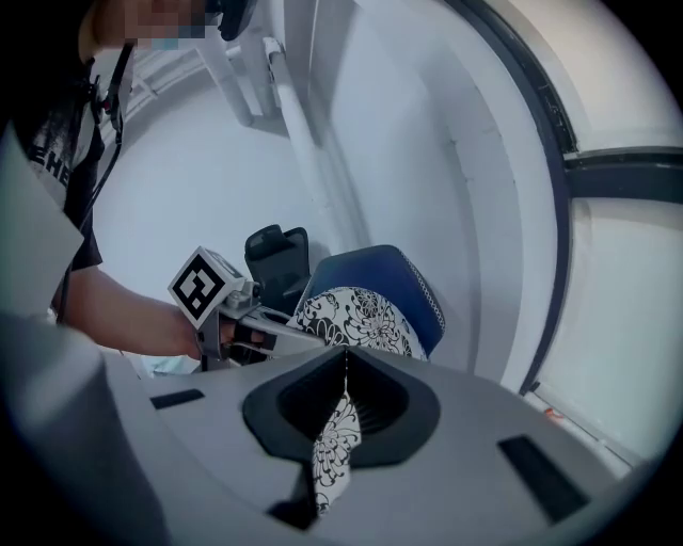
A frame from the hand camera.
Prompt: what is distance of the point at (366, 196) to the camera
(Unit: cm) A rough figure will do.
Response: Roughly 75cm from the viewpoint.

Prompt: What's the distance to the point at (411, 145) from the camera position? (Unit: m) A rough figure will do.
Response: Somewhere near 0.34m.

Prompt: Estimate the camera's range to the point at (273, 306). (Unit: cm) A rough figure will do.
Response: Its depth is about 108cm.

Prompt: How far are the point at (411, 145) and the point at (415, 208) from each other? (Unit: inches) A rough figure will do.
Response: ~7in

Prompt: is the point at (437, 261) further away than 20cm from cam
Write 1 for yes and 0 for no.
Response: 1

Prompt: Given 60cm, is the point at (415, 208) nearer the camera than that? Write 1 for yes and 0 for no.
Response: 1

